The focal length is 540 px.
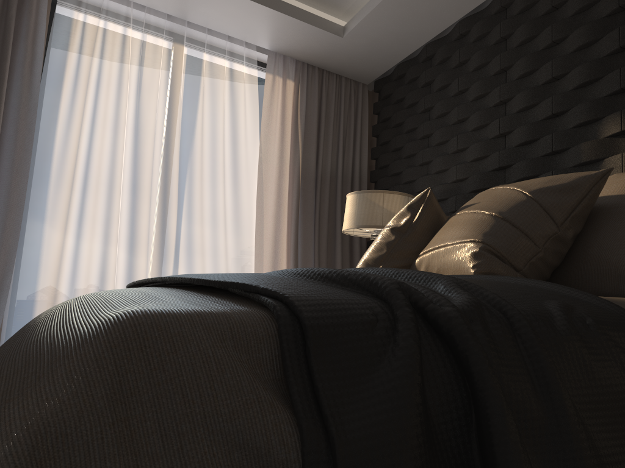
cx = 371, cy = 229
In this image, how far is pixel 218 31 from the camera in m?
3.91

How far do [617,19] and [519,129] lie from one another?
72 centimetres

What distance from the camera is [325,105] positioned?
4427mm

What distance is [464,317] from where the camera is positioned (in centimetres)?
60

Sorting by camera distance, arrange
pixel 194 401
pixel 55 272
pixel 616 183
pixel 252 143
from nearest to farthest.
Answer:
pixel 194 401 < pixel 616 183 < pixel 55 272 < pixel 252 143

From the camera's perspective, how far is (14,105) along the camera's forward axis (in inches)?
121

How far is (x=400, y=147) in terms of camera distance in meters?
4.15

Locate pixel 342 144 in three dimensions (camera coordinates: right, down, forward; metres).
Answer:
(-0.24, -0.70, 4.46)

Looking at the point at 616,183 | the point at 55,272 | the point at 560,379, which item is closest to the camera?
the point at 560,379

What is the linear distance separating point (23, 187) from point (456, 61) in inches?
108

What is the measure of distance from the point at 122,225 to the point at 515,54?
8.77 ft

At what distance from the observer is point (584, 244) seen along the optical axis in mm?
1622

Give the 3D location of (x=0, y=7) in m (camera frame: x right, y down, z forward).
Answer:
(-2.14, -1.28, 3.09)

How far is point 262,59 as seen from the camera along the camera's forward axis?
4334 mm

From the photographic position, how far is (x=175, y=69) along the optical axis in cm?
371

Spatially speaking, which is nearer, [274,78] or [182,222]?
[182,222]

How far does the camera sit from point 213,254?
380cm

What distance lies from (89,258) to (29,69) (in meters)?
1.16

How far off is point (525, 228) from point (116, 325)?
1.28 m

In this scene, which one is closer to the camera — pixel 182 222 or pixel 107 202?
pixel 107 202

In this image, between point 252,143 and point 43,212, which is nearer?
point 43,212

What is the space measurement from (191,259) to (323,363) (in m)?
3.39

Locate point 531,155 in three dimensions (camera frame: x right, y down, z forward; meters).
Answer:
(0.87, -0.40, 2.92)
